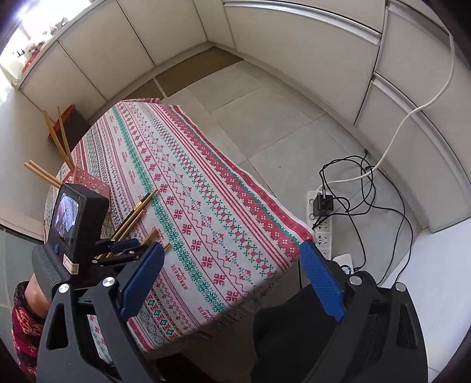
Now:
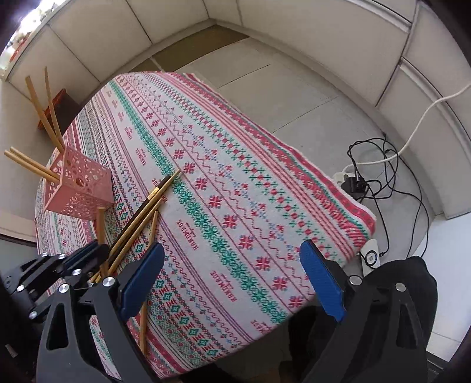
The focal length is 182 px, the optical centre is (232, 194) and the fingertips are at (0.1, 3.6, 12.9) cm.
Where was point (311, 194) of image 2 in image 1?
[248, 210]
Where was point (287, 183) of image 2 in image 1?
[229, 201]
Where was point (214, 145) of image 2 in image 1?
[182, 171]
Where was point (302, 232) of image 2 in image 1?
[237, 240]
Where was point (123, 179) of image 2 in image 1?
[118, 194]
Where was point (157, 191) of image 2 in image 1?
[140, 204]
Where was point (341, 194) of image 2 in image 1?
[281, 211]
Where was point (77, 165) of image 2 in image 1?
[83, 181]
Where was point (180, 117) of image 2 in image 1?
[162, 147]
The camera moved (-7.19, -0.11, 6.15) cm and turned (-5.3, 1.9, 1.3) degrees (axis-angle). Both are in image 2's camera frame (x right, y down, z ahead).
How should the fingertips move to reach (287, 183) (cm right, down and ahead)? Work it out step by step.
In image 1: (229, 201)
Lens distortion: small
With the camera's turn undone = (229, 201) rotated by (5.3, -1.9, -1.3) degrees = (223, 184)
Parallax in x = 223 - 287 = -64 px
Pixels from centre = 223 - 232 = -9 px
Depth = (focal length * move right - pixels from centre * move ahead) / parallax = (182 * (-7.19) - (-9) * 6.15) / (-64) = (-1308.58 - (-55.35)) / (-64) = -1253.23 / (-64) = 19.6 cm
Right of the camera ~ 6.1 cm
Down from the camera ~ -1.2 cm
Offset = (right, down, depth) - fingertips = (6.1, -1.2, 19.6) - (0.1, 3.6, 12.9) = (6.0, -4.8, 6.7) cm
Between the fingers? no
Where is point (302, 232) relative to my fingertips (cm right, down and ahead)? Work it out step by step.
In image 1: (237, 240)
Lens distortion: too large to triangulate
Estimated depth ~ 17.6 cm
Right of the camera ~ 7.3 cm
Down from the camera ~ 3.9 cm
Offset = (right, down, depth) - fingertips = (7.3, 3.9, 17.6) - (0.1, 3.6, 12.9) = (7.2, 0.3, 4.7) cm
Between the fingers? no
